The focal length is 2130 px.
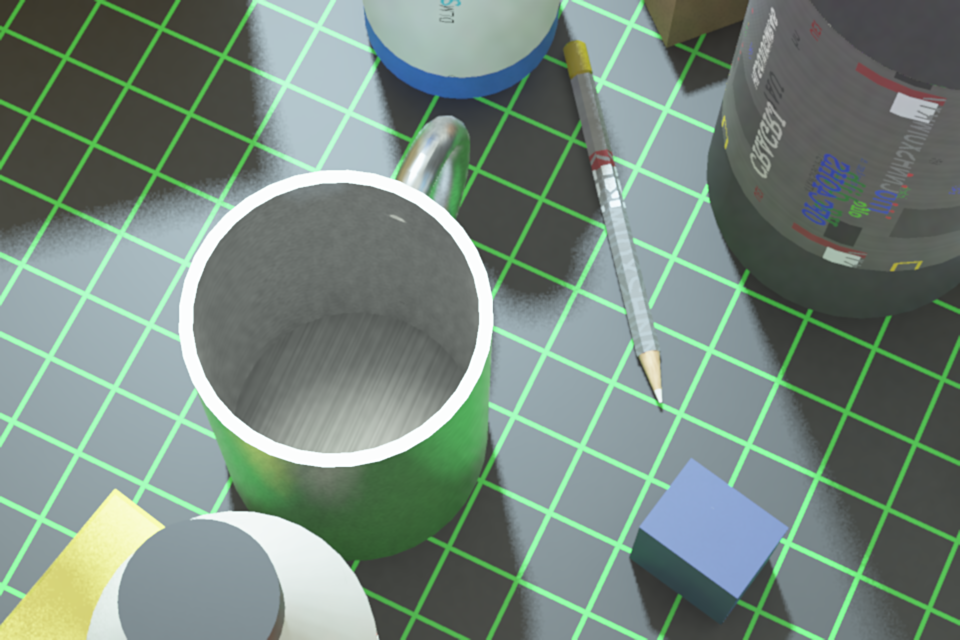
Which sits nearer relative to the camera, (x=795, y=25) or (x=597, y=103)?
(x=795, y=25)

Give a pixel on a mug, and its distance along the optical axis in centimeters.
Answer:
[348, 348], 61.1 centimeters

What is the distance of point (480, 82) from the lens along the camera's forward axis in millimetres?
631

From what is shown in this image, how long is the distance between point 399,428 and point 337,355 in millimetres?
28

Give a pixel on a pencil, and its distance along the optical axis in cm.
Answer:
(614, 212), 62.2 cm

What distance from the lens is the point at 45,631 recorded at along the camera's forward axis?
547mm

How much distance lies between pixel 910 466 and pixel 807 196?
0.318 feet

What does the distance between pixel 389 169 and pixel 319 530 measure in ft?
0.41

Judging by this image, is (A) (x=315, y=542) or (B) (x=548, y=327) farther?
(B) (x=548, y=327)

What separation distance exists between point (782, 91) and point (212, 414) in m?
0.16

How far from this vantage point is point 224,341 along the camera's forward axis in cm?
56.4

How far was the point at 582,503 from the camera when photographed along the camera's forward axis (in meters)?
0.60

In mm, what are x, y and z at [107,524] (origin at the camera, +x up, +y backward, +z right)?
(-53, -556, -97)

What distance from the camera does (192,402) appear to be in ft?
2.00

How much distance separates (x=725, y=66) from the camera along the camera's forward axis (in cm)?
64.5

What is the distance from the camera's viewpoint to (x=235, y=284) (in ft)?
1.80

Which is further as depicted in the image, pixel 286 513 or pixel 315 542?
pixel 286 513

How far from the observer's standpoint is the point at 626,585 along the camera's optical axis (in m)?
0.59

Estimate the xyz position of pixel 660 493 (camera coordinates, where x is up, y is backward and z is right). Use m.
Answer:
(-0.049, -0.602, 0.051)
